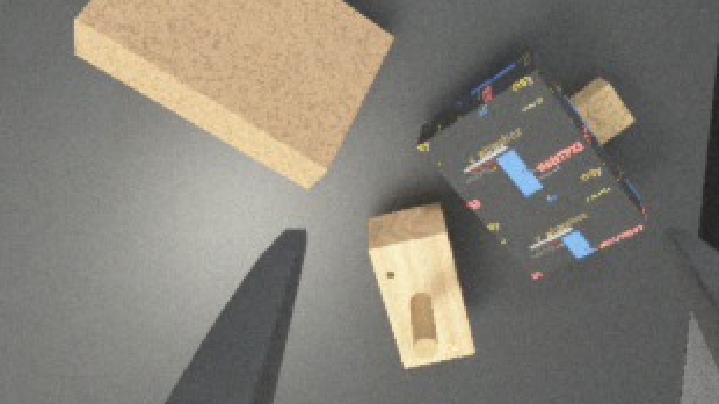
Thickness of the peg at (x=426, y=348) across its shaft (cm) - 2.1 centimeters
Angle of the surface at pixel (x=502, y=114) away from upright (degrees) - 76 degrees
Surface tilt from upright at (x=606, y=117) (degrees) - 90 degrees
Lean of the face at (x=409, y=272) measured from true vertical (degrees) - 90 degrees
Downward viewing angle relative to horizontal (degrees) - 63 degrees
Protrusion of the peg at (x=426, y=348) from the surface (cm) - 6.3 centimeters
